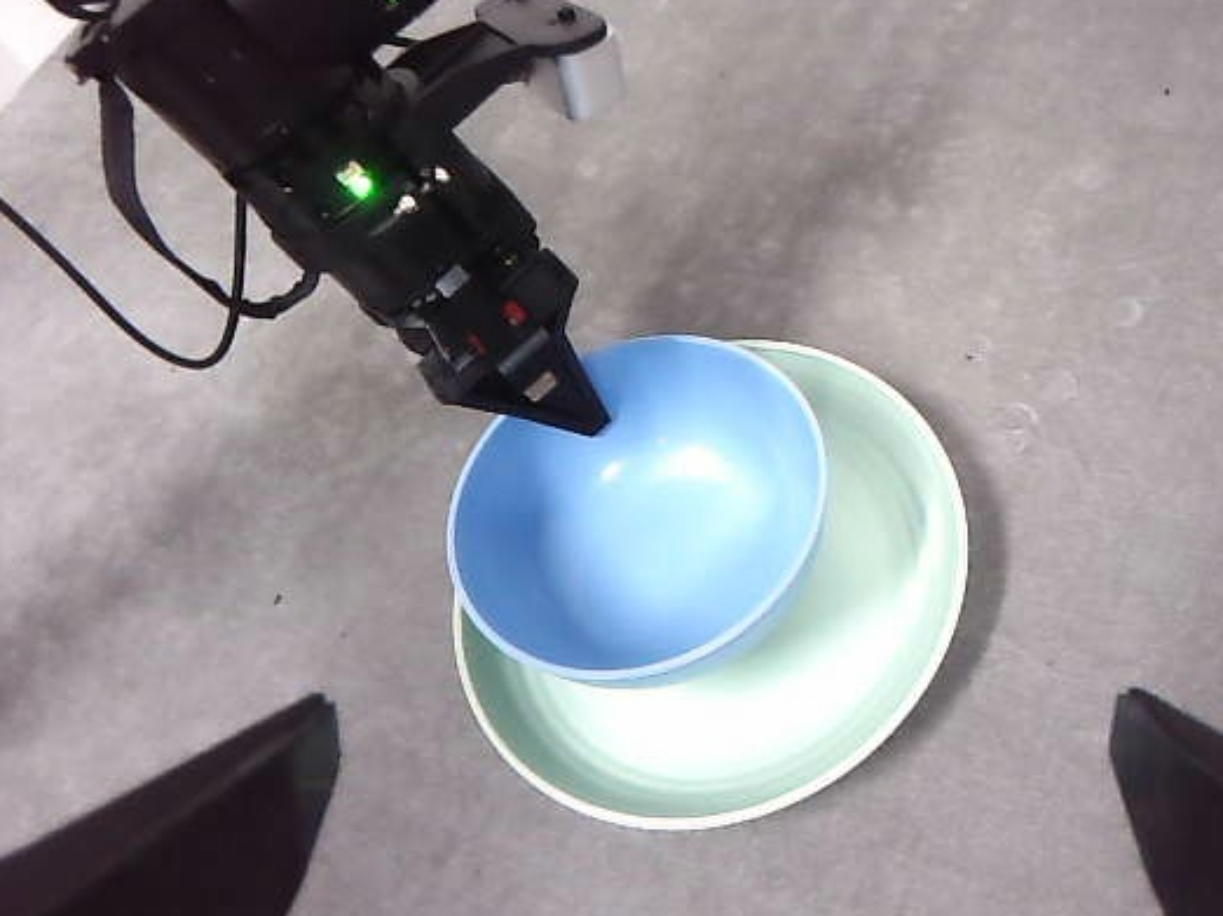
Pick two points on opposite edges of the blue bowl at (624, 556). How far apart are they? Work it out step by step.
True size ~ 13.7 cm
Edge pixels: (483, 631), (805, 402)
Size in the image = sqrt((805 - 483)**2 + (631 - 402)**2) = 395 px
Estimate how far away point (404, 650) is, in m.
0.44
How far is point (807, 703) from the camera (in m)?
0.38
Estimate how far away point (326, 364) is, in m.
0.54
